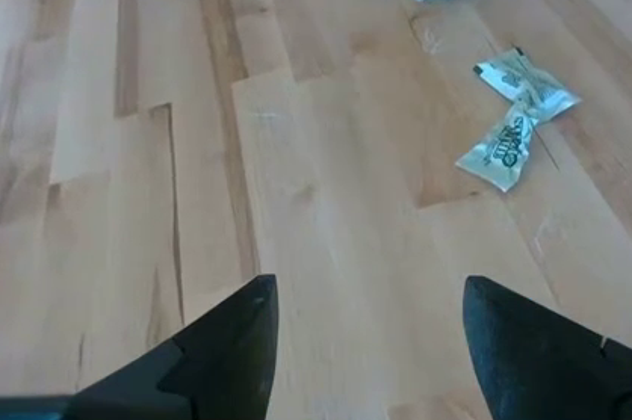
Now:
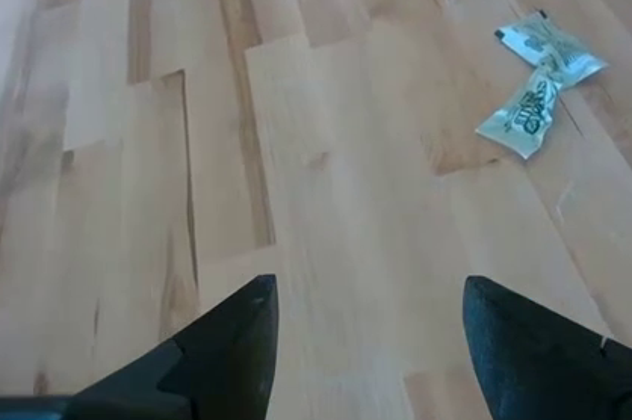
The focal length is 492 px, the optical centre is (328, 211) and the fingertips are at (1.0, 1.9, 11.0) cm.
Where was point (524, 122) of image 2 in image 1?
[502, 156]
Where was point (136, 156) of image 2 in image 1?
[123, 189]
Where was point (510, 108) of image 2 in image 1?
[489, 142]
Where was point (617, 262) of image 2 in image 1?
[594, 291]
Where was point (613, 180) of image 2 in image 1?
[588, 212]
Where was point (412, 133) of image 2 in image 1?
[394, 167]
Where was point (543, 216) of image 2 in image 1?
[522, 248]
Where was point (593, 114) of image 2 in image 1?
[568, 147]
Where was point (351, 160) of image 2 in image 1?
[336, 194]
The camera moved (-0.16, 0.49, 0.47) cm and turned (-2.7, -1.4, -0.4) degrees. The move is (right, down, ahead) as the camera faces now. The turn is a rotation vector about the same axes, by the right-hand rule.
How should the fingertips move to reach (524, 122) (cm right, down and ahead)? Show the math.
Match in image 1: (502, 156)
Lens distortion: small
With the camera's turn undone = (502, 156) rotated by (2.7, 1.4, 0.4) degrees = (517, 133)
Disparity in y = 133 - 122 = 11 px
Pixels from centre = 133 - 211 = -78 px
Depth = (focal length * move down - pixels from centre * move ahead) / disparity = (492 * 0.49 - (-78) * 0.47) / 11 = (241.08 - (-36.66)) / 11 = 277.74 / 11 = 25.2 cm
Right of the camera = (x - centre x) * depth / focal length = (524 - 328) * 25.2 / 492 = 10.0 cm
Down from the camera = (y - centre y) * depth / focal length = (122 - 211) * 25.2 / 492 = -4.6 cm
From the fingertips = (right, down, depth) - fingertips = (10.0, -4.6, 25.2) - (1.0, 1.9, 11.0) = (9.0, -6.5, 14.2) cm
Would the fingertips close on that exact spot? no
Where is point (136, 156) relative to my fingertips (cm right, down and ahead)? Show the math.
Match in image 1: (123, 189)
Lens distortion: small
With the camera's turn undone = (123, 189) rotated by (2.7, 1.4, 0.4) degrees = (137, 165)
Disparity in y = 165 - 156 = 9 px, too small to triangulate
Depth by eye ≈ 30.2 cm
Right of the camera = (x - centre x) * depth / focal length = (136 - 328) * 30.2 / 492 = -11.8 cm
Down from the camera = (y - centre y) * depth / focal length = (156 - 211) * 30.2 / 492 = -3.4 cm
From the fingertips = (right, down, depth) - fingertips = (-11.8, -3.4, 30.2) - (1.0, 1.9, 11.0) = (-12.8, -5.3, 19.2) cm
Would the fingertips close on that exact spot? no
